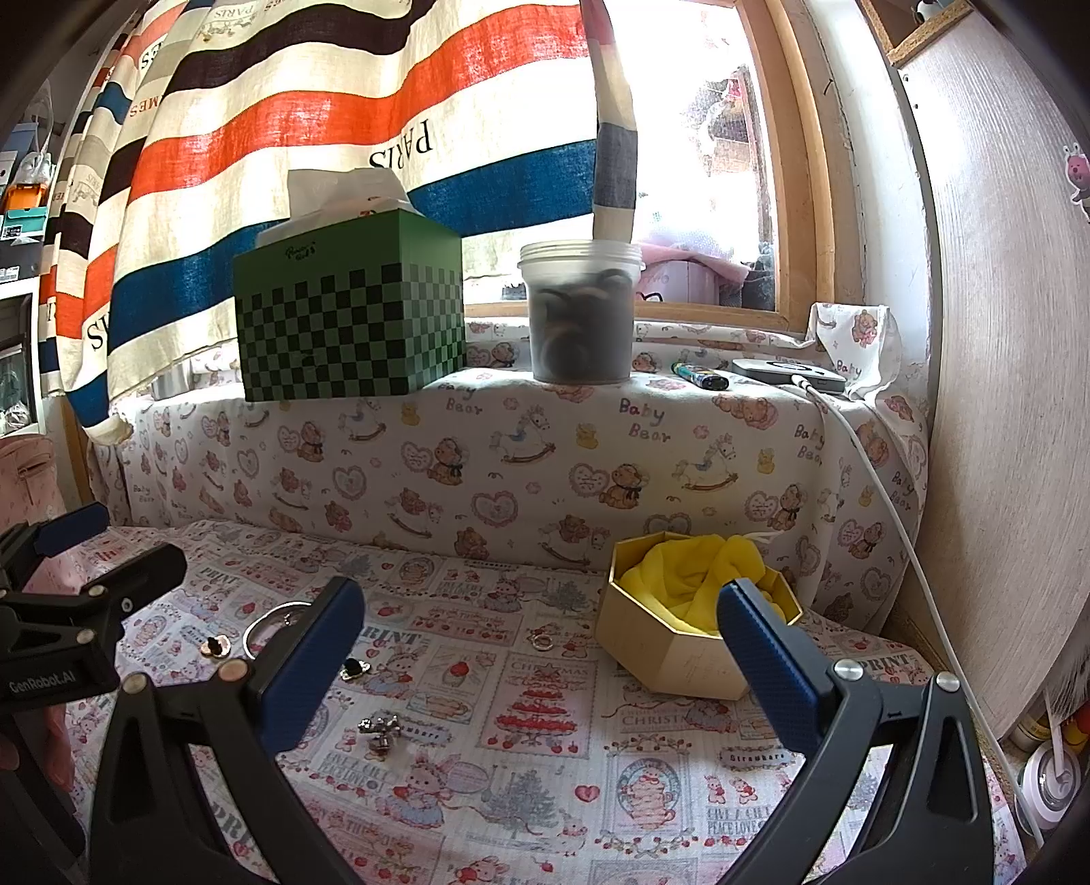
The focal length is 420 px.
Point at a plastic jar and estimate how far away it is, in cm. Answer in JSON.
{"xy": [580, 284], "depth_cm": 26.9}
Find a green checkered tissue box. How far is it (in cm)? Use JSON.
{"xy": [349, 308], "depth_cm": 25.7}
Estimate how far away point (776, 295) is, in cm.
38.7
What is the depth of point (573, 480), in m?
0.301
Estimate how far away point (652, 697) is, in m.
0.187
